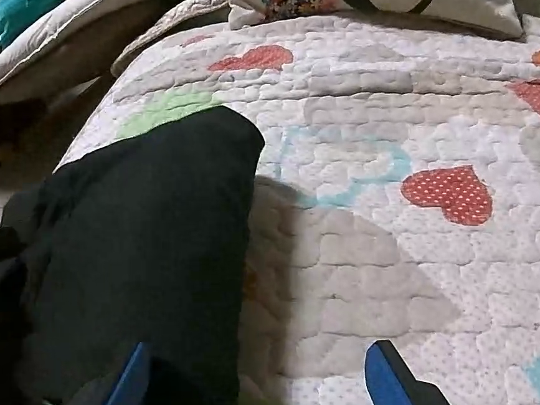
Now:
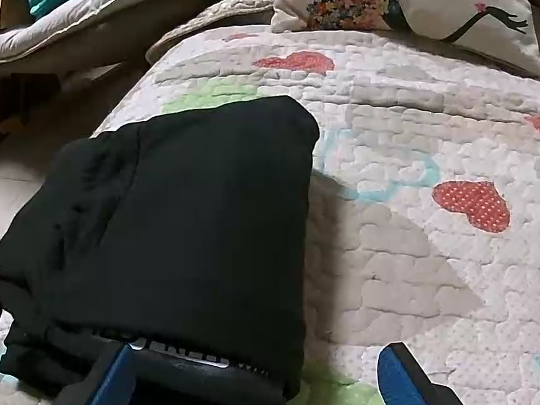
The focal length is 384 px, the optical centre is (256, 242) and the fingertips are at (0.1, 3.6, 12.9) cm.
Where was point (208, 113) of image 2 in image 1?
[139, 141]
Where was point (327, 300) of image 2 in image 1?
[282, 327]
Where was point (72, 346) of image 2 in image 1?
[38, 389]
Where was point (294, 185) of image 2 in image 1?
[232, 206]
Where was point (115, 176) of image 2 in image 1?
[56, 221]
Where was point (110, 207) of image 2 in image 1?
[50, 257]
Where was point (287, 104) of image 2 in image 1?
[224, 116]
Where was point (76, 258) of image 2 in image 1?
[27, 308]
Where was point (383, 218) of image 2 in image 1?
[345, 225]
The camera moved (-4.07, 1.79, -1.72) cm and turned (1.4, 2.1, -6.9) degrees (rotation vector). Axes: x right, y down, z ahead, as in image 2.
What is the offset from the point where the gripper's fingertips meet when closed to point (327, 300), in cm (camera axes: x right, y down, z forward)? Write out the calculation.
In image 1: (282, 327)
Lens distortion: small
Corrected for the turn = (282, 327) rotated by (-1.4, -2.1, 6.9) degrees = (257, 338)
Parallax in x = 257 − 327 = -70 px
Pixels from centre = 257 − 256 = 1 px
Depth = (focal length × move right − pixels from centre × move ahead) ÷ parallax = (384 × (-4.07) − 1 × (-1.72)) ÷ (-70) = (-1562.88 − (-1.72)) ÷ (-70) = -1561.16 ÷ (-70) = 22.3 cm
Right of the camera = (x − centre x) × depth ÷ focal length = (327 − 256) × 22.3 ÷ 384 = 4.1 cm
Down from the camera = (y − centre y) × depth ÷ focal length = (300 − 242) × 22.3 ÷ 384 = 3.4 cm
Offset = (right, down, depth) − fingertips = (4.1, 3.4, 22.3) − (0.1, 3.6, 12.9) = (4.0, -0.2, 9.4) cm
Between the fingers? no
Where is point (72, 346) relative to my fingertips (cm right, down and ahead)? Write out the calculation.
In image 1: (38, 389)
Lens distortion: too large to triangulate
Depth ≈ 15.1 cm
Right of the camera ≈ -8.1 cm
Down from the camera ≈ 4.6 cm
Offset = (right, down, depth) − fingertips = (-8.1, 4.6, 15.1) − (0.1, 3.6, 12.9) = (-8.2, 1.0, 2.2) cm
Between the fingers? no
